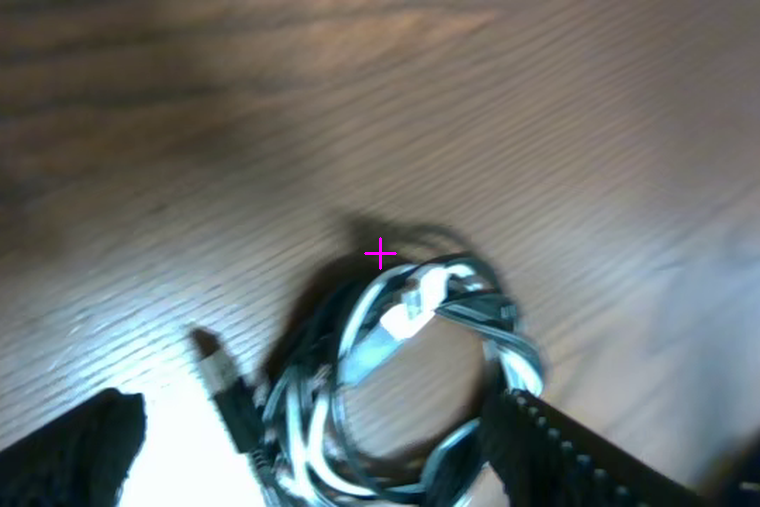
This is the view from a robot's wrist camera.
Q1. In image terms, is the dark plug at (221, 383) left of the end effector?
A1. yes

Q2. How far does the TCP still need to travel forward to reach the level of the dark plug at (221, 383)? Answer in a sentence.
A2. The dark plug at (221, 383) lies ahead of the gripper tips, along the gripper axis, by 5.2 centimetres.

